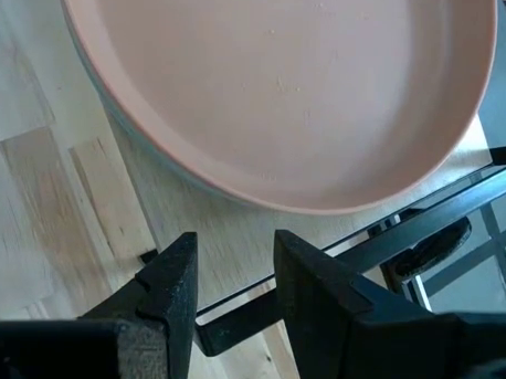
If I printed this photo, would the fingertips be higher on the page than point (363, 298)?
yes
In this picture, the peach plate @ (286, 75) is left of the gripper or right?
right
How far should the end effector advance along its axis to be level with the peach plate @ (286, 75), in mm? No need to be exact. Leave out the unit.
62
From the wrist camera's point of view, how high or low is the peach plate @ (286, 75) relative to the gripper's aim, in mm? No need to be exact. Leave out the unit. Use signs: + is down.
-46
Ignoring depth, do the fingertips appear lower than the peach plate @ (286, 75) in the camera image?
yes
